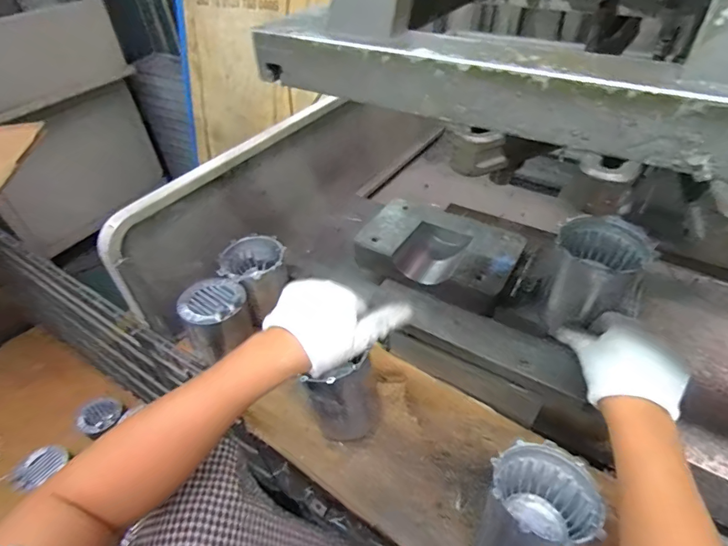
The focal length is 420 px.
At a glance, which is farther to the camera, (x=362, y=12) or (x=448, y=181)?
(x=448, y=181)

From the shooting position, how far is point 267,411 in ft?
1.82

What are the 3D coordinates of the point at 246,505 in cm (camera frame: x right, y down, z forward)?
(-11.9, 23.4, 42.2)

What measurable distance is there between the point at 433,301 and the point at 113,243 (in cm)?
41.2

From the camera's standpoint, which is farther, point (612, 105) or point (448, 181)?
point (448, 181)

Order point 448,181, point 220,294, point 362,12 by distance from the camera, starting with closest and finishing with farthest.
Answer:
point 362,12 < point 220,294 < point 448,181

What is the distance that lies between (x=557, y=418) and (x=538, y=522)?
0.544ft

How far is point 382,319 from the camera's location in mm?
409

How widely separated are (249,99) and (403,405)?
171.3 cm

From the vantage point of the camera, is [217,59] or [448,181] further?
[217,59]

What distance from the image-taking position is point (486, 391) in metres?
0.59

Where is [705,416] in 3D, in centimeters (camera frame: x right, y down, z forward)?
(40.0, 16.9, 49.3)

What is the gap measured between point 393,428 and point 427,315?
0.15m

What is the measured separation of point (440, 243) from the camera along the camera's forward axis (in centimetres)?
61.2

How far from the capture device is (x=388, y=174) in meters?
1.06

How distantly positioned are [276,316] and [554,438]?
0.40 meters

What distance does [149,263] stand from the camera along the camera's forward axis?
0.57 metres

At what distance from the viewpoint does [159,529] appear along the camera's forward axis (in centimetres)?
39.6

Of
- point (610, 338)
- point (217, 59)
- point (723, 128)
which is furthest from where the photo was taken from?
point (217, 59)

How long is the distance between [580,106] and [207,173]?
493mm

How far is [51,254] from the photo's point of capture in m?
1.91

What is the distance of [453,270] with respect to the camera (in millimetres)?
555

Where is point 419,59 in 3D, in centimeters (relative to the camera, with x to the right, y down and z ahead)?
(3.6, -14.0, 27.6)
